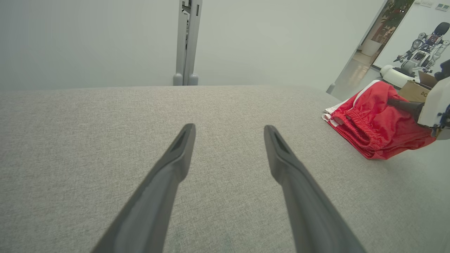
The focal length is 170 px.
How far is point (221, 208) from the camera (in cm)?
18.8
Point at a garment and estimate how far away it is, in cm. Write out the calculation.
Pixel: (376, 123)
Edge pixels: (354, 95), (398, 153)
Apparent span = sqrt((398 - 354)^2 + (153 - 95)^2) = 73 px
Real span: about 14.7 cm
Distance = focal length * real span / apparent span = 170 * 14.7 / 73 = 34.2 cm
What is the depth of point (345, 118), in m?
0.381
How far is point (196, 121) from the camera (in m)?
0.290
